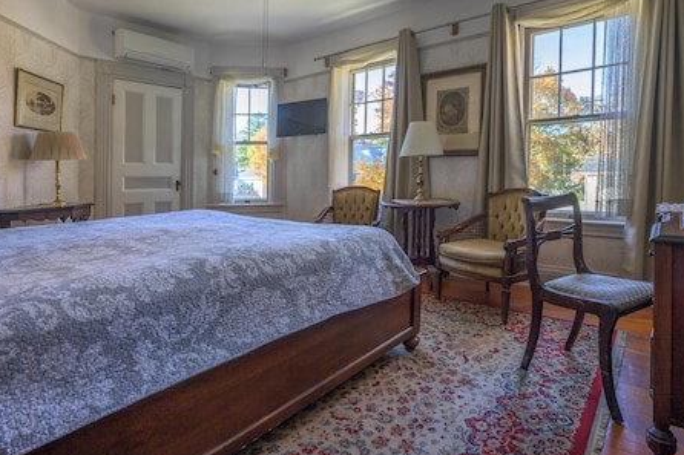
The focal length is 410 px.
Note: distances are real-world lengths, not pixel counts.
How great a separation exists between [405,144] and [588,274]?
1.89 meters

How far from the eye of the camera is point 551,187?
333 centimetres

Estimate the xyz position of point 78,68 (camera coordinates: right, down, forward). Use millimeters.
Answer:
(-2701, -1662, 4231)

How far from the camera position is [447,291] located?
3.46m

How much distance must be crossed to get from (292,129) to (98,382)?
14.1 feet

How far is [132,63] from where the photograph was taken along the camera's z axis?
178 inches

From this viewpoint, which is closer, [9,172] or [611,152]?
[611,152]

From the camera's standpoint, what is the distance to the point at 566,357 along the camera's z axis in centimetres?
219

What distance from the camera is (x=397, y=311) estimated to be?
2.17m

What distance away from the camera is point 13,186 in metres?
3.58

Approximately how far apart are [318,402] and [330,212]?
97.0 inches

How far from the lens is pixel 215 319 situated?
1.32 meters

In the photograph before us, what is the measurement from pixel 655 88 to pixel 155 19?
475 cm

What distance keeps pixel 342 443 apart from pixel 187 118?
14.7 feet

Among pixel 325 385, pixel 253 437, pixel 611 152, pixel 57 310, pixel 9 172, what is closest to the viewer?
pixel 57 310

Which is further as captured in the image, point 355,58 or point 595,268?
point 355,58

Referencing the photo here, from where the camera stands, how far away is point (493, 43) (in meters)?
3.31

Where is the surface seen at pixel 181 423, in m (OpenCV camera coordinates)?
(-0.46, 0.56, 1.26)

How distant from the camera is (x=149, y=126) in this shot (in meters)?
4.75

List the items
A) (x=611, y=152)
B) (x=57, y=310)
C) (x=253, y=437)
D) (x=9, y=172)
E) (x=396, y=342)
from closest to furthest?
(x=57, y=310) < (x=253, y=437) < (x=396, y=342) < (x=611, y=152) < (x=9, y=172)

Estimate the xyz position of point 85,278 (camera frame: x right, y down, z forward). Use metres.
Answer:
(-0.69, 0.13, 1.16)

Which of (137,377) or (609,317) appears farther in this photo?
(609,317)

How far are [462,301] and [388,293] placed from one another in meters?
1.40
